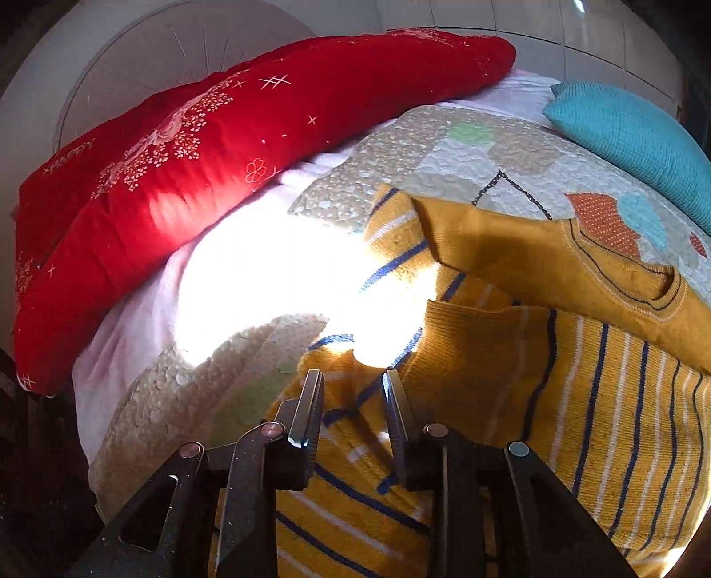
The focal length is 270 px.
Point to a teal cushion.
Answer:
(630, 138)

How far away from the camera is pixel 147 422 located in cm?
16.9

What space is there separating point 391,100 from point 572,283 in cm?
37.2

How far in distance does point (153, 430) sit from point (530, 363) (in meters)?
0.275

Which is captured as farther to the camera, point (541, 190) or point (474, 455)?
point (541, 190)

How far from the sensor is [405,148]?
0.300m

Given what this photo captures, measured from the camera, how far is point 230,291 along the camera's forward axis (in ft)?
0.763

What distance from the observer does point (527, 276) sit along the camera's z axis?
0.164 metres

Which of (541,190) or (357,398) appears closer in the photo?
(357,398)

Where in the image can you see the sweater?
[599,400]

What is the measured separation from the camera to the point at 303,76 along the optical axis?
0.828 ft

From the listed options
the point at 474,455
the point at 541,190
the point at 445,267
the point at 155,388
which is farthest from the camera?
the point at 541,190

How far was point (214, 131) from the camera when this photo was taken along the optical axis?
23.8cm

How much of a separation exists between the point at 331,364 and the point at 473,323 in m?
0.079

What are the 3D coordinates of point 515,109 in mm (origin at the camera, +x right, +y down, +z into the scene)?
(351, -421, 389)

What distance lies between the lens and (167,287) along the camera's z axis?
0.851 ft

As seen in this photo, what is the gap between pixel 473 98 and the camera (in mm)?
441

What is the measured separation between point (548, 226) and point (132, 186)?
427 millimetres

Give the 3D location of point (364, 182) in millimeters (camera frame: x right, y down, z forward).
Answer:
(14, -132, 271)
